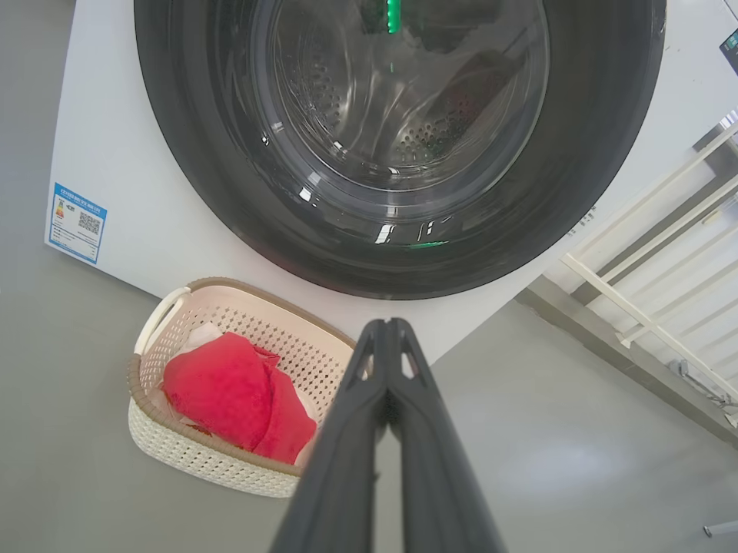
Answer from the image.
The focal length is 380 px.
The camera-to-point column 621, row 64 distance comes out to 13 in.
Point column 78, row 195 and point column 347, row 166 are 14 in apart.
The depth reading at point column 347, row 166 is 20 in.
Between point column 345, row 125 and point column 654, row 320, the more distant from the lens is point column 654, row 320.
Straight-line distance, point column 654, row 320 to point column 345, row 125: 78 in.
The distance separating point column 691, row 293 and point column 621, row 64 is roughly 74 in.
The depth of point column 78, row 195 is 20 in.
